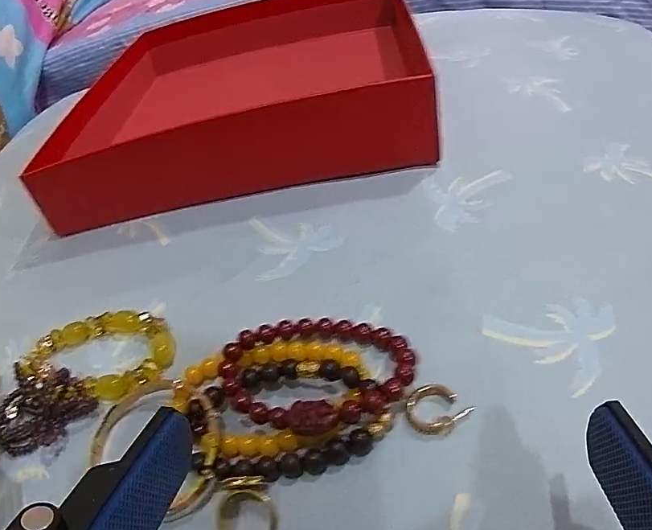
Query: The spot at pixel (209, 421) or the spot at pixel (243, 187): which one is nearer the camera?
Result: the spot at pixel (209, 421)
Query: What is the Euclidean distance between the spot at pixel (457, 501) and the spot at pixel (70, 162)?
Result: 246 millimeters
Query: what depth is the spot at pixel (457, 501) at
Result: 134 millimeters
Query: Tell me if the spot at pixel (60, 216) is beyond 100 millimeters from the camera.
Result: yes
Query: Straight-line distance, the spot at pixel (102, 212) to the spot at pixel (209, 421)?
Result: 160 millimeters
